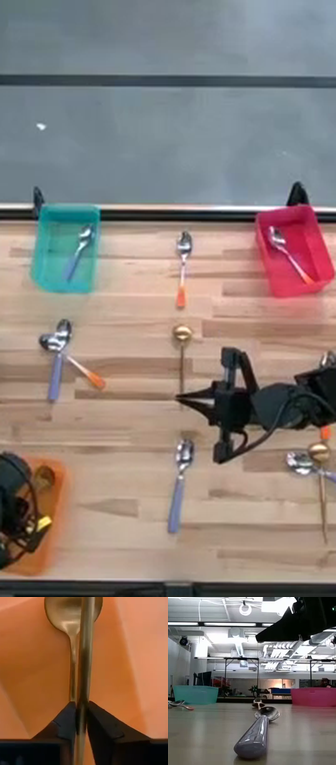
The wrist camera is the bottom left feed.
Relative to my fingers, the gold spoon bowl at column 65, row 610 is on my left.
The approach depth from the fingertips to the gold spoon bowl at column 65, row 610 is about 2 centimetres.
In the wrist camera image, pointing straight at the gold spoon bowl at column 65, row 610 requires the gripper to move up.
